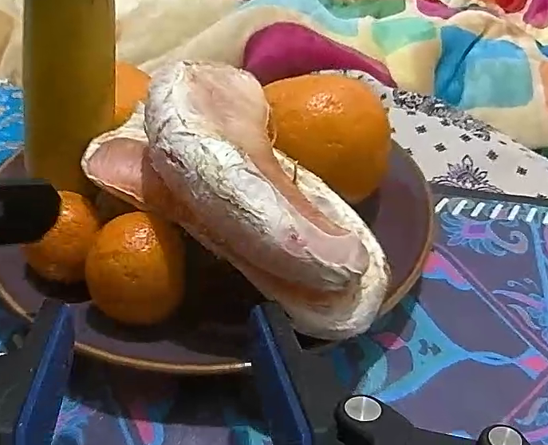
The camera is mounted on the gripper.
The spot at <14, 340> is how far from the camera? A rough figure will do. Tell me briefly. 6 in or so.
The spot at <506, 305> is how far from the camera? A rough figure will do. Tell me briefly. 7 in or so.
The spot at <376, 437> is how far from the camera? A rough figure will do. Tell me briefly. 3 in or so.
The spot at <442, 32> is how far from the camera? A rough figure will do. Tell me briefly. 20 in or so.
